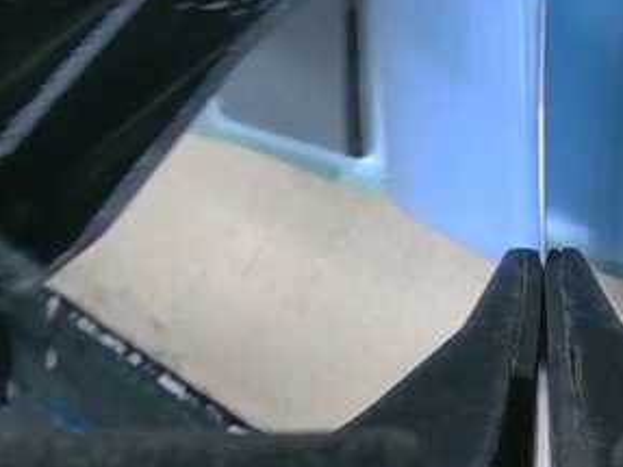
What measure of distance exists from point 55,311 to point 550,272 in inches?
12.76

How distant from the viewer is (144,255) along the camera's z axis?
0.357 m

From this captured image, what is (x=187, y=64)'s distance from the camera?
0.177m

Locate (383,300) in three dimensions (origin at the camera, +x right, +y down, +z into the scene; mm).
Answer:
(21, 19, 270)

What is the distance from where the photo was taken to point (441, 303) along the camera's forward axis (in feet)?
0.827

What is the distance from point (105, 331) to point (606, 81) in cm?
26.8

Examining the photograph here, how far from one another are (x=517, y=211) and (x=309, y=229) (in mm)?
90

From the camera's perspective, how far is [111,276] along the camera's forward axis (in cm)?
38.2

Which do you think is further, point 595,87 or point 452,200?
point 452,200

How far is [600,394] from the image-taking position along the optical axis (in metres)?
0.085

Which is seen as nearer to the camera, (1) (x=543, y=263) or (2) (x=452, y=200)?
(1) (x=543, y=263)

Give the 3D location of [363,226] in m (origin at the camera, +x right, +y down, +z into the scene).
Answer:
(0.015, -0.002, 0.263)

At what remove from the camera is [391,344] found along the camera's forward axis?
10.79 inches

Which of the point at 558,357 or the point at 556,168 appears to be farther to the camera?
the point at 556,168

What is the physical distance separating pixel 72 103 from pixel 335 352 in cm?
14.5

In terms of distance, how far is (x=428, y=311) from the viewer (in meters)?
0.257

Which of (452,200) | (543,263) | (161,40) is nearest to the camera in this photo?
(543,263)

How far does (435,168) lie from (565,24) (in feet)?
0.170

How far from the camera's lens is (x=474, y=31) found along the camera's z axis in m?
0.194

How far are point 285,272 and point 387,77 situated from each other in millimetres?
94

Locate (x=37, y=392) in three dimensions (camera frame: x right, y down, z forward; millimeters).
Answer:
(-115, 68, 461)

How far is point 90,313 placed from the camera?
1.334 feet

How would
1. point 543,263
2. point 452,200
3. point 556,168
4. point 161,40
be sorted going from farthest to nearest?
point 452,200, point 556,168, point 161,40, point 543,263
